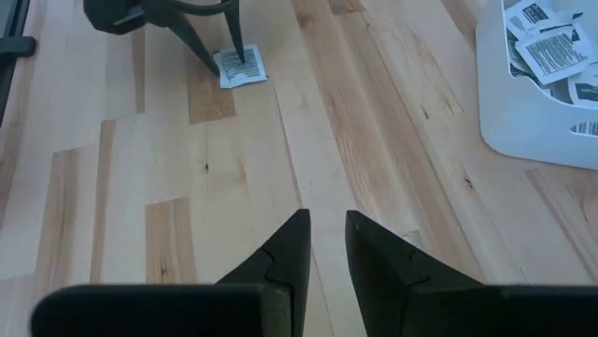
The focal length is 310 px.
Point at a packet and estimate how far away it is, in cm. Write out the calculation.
Location: (247, 71)
Opposite edges: (220, 70), (262, 61)
Apparent size = sqrt((262 - 220)**2 + (70 - 61)**2) = 43 px
Physical size ~ 4.6 cm
Distance = focal length * physical size / apparent size = 310 * 4.6 / 43 = 33.2 cm
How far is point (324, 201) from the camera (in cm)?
25.9
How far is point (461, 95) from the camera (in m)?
0.304
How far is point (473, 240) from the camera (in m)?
0.241
